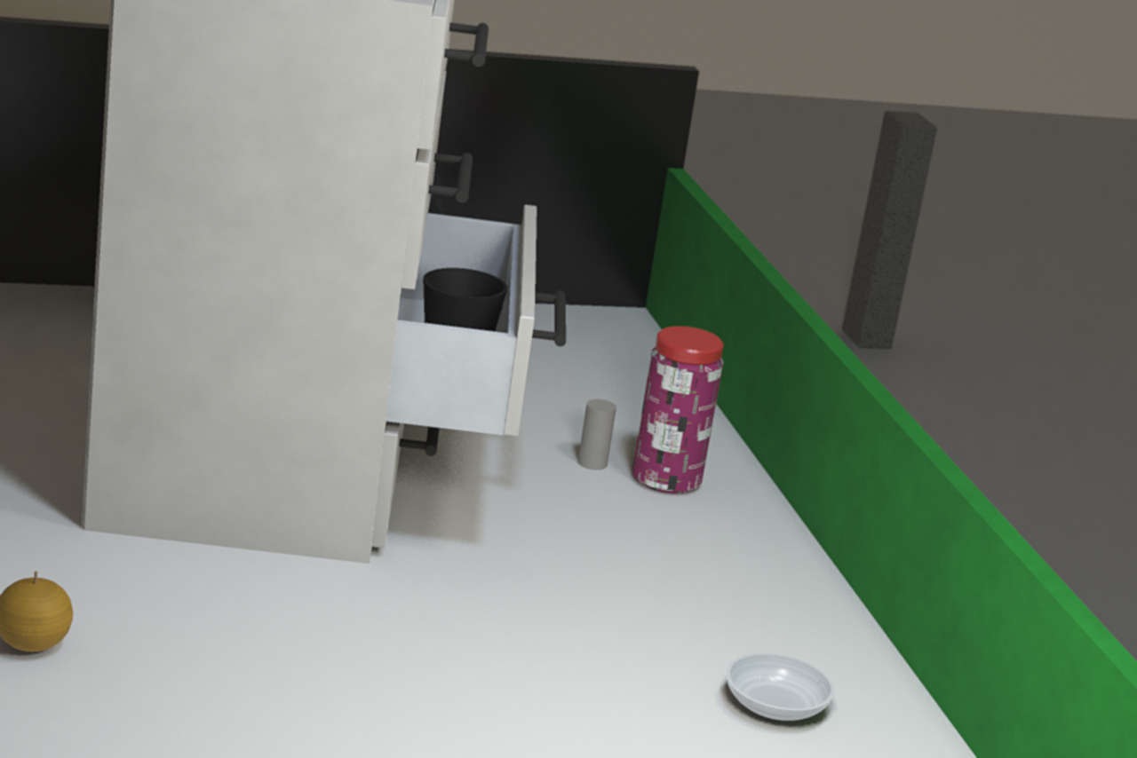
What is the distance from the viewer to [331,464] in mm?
1872

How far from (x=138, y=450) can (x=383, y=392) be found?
0.220 m

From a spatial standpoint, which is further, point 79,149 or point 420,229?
point 79,149

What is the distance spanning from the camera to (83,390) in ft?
7.113

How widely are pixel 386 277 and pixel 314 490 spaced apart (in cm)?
20.9

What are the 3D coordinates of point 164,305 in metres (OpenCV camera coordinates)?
(-0.339, -0.062, 1.815)

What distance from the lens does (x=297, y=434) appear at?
1.861 m

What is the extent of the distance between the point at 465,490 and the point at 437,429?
0.265 feet

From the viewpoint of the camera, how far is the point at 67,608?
1688mm

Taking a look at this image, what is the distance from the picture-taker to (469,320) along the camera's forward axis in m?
1.945

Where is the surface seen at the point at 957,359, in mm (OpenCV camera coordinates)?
(865, -44, 4810)

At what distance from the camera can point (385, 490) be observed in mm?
1896

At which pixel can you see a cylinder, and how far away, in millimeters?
(597, 434), 2142 millimeters

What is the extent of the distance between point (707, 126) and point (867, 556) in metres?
4.473

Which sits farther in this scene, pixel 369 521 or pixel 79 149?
pixel 79 149

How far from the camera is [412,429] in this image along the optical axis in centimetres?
218.9

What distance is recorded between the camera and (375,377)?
184.1 cm

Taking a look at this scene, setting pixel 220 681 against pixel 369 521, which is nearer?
pixel 220 681
